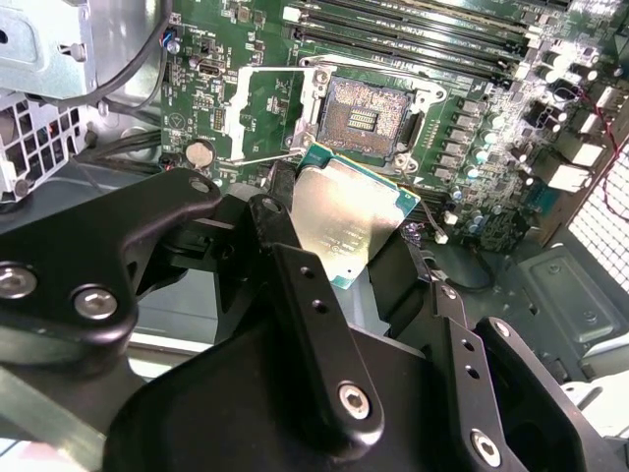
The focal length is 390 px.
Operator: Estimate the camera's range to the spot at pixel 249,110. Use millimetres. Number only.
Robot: 278
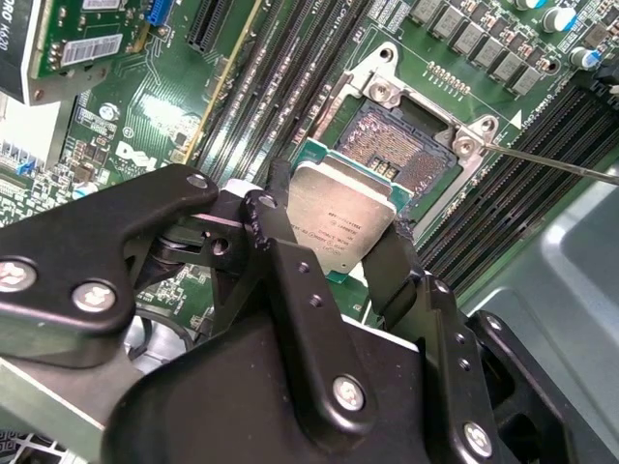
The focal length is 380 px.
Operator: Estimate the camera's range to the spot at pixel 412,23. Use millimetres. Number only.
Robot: 151
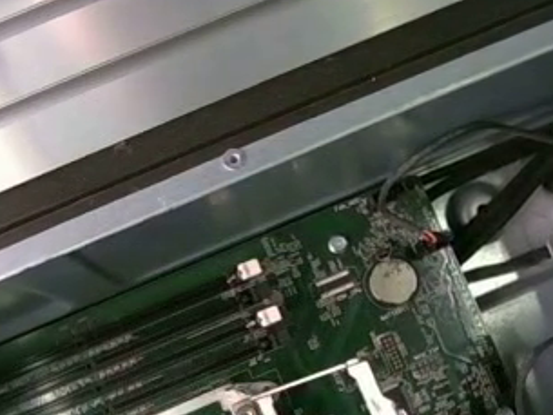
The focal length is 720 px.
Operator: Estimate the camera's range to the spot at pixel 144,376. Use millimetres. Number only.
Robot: 295
